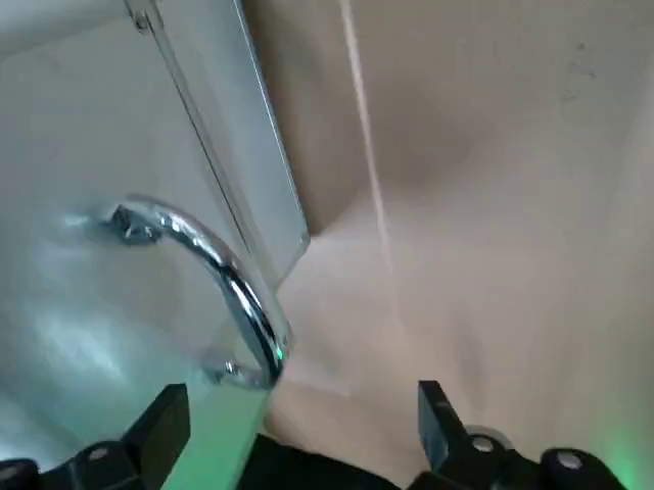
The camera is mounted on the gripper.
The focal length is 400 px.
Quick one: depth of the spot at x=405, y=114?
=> ~0.279 metres
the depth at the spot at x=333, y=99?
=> ~0.295 metres
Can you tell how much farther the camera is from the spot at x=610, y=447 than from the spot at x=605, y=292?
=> ~0.120 metres
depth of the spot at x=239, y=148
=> ~0.283 metres
